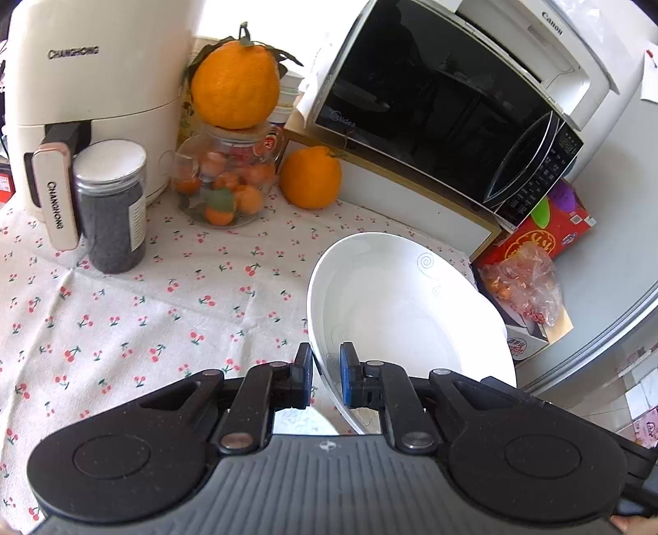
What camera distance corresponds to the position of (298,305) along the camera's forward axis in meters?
0.343

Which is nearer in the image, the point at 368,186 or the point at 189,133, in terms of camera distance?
the point at 189,133

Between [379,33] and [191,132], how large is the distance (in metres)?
0.284

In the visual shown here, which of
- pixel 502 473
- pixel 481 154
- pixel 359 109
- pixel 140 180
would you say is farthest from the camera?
pixel 481 154

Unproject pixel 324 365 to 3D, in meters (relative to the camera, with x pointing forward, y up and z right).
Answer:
(0.139, -0.040, -0.001)

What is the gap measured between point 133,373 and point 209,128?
0.839 feet

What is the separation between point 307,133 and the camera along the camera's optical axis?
474 millimetres

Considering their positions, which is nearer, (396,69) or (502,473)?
(502,473)

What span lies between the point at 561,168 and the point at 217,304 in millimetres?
608

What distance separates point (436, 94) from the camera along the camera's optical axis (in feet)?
1.198

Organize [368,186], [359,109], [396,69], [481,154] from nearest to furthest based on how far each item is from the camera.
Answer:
[396,69] → [359,109] → [481,154] → [368,186]

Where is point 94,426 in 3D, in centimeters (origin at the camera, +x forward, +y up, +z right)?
(5.2, -3.6, -5.6)

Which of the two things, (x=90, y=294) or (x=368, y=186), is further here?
(x=368, y=186)

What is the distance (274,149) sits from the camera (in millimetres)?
426

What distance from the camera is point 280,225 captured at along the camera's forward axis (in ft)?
1.341

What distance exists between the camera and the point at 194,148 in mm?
309

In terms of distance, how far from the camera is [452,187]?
1.564ft

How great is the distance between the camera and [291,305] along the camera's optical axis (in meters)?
0.338

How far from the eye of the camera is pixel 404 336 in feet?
0.666

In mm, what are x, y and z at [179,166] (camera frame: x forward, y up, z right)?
(294, 125, -162)

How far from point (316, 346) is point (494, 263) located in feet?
2.552

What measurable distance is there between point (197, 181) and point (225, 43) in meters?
0.164

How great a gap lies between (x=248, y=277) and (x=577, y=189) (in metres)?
1.026
